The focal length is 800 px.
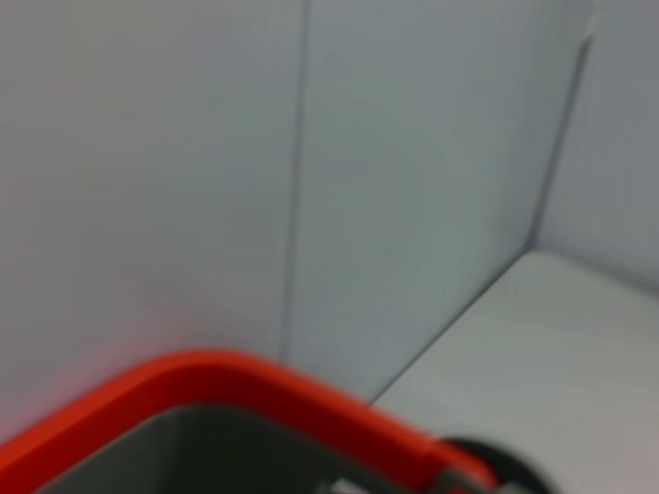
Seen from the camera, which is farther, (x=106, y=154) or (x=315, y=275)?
(x=315, y=275)

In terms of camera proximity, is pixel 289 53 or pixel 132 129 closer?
pixel 132 129

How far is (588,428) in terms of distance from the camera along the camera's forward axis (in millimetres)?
564

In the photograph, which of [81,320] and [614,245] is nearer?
[81,320]

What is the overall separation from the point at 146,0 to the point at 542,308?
48.5 cm

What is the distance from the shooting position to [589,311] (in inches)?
26.34

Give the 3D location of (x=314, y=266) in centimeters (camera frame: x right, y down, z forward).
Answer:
(-0.8, 1.0, 42.4)

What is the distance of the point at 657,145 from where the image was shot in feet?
2.18

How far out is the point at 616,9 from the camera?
2.073 feet

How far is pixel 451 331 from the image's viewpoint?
0.63m

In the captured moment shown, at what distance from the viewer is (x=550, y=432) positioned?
557 mm

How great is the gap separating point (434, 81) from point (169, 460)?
25.7cm

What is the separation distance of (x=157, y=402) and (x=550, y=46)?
0.42 metres

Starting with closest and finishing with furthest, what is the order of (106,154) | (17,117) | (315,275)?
(17,117) < (106,154) < (315,275)

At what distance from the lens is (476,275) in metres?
0.65

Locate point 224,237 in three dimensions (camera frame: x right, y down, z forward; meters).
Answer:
(-0.046, -0.004, 0.347)

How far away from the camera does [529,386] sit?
23.25 inches

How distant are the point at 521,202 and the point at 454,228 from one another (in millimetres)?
133

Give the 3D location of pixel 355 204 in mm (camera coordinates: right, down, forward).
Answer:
(14, -23, 438)

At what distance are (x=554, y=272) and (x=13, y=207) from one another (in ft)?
1.79

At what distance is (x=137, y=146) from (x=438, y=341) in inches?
15.13

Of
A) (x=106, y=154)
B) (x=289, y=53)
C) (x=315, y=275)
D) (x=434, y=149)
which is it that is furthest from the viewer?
(x=434, y=149)

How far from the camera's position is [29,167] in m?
0.25
